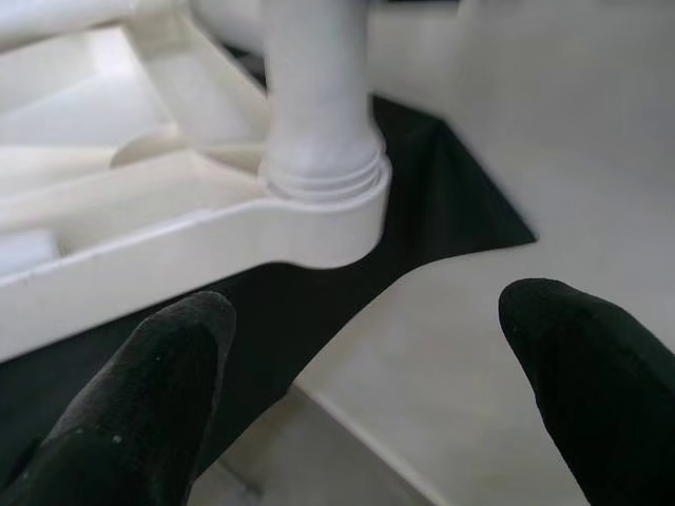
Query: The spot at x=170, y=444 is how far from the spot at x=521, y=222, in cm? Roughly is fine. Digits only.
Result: 33
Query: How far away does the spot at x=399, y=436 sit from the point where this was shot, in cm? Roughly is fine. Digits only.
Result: 82
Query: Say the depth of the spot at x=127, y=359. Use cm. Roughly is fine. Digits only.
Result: 7
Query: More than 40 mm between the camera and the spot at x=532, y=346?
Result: Yep.
